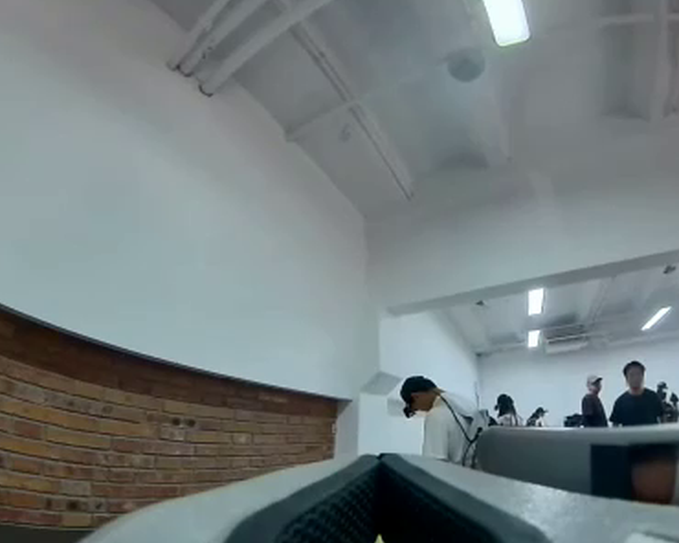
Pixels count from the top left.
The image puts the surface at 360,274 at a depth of 8.0 ft.
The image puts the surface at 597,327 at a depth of 14.3 ft.
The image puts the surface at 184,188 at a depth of 4.1 ft.
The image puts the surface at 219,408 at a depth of 4.0 ft.
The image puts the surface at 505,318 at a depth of 14.5 ft.
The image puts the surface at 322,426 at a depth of 5.6 ft.
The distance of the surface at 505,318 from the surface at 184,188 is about 16.5 ft.
